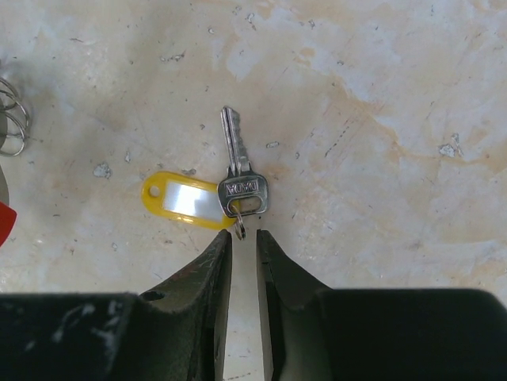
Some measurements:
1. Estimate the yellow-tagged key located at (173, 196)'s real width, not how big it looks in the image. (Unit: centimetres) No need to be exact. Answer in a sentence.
The yellow-tagged key located at (173, 196) measures 2 centimetres across.
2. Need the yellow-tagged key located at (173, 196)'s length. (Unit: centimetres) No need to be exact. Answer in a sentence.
At full length, the yellow-tagged key located at (173, 196) measures close to 4 centimetres.
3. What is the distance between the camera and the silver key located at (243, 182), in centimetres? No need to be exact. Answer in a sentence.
Relative to the camera, the silver key located at (243, 182) sits at a depth of 15 centimetres.
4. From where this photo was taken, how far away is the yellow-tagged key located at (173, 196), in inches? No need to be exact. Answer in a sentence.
The yellow-tagged key located at (173, 196) sits 6 inches from the camera.
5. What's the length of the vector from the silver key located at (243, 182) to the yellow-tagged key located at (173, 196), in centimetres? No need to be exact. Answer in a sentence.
Measured point to point, the silver key located at (243, 182) and the yellow-tagged key located at (173, 196) are 4 centimetres apart.
